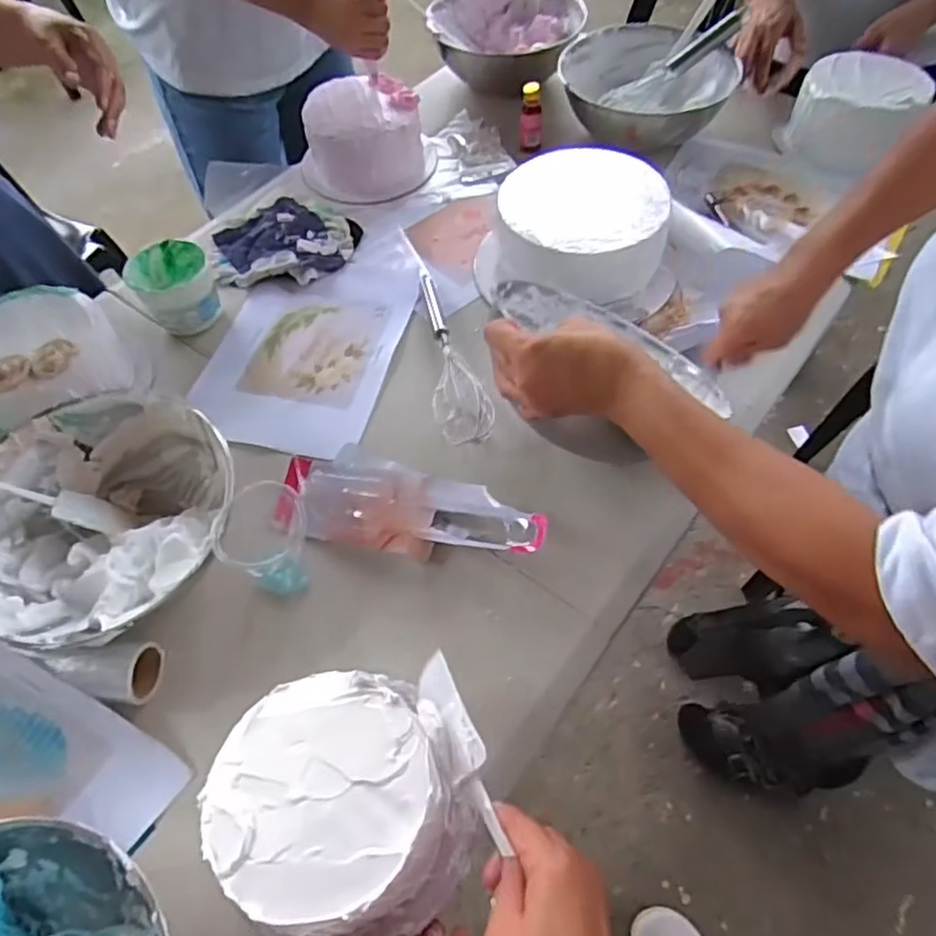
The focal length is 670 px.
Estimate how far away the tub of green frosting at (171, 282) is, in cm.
80.1
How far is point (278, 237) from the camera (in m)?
0.89
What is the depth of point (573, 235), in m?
0.79
